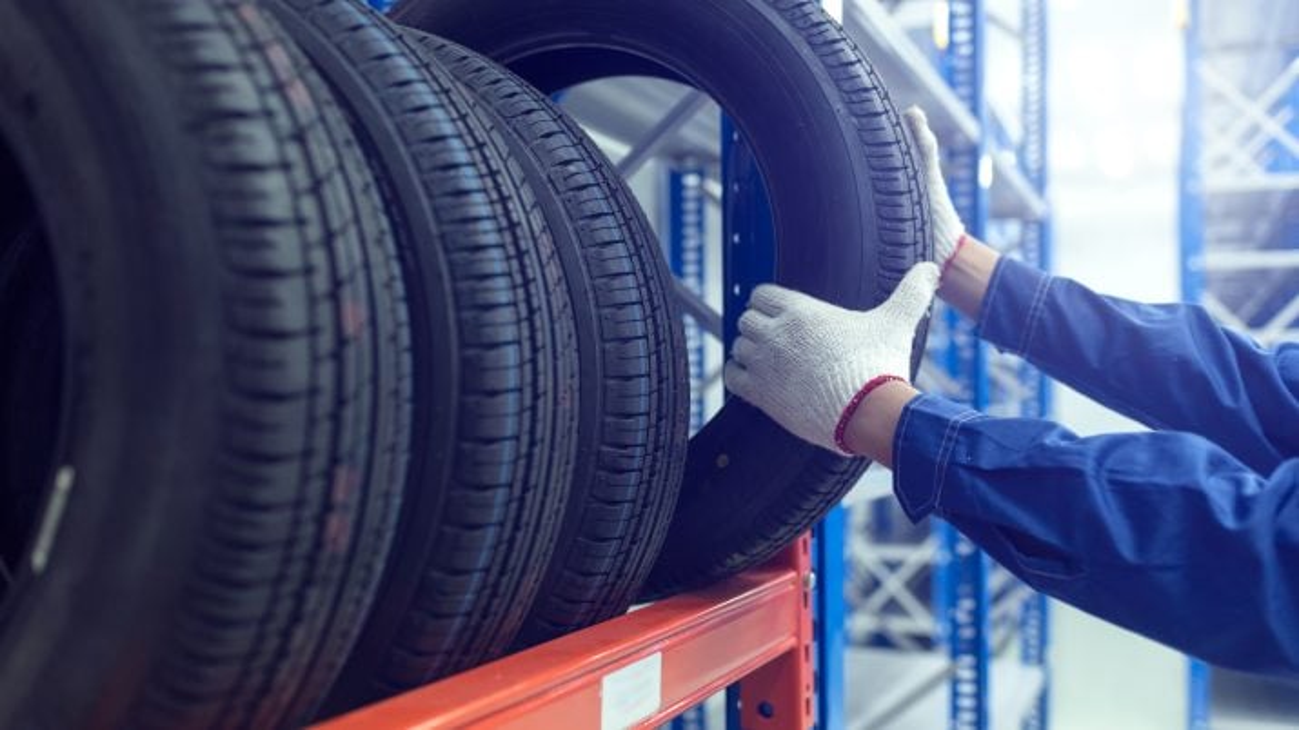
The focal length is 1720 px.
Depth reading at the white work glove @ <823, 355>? 1.49 m
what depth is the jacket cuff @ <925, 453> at 1.47 m
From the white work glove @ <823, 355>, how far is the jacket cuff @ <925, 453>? 0.12 m
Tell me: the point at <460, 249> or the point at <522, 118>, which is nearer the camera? the point at <460, 249>
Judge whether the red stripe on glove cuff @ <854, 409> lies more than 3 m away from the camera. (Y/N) N
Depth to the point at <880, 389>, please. 1.50 m
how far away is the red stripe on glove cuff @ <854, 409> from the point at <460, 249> 0.45 m
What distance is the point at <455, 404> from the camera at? 1.17 m
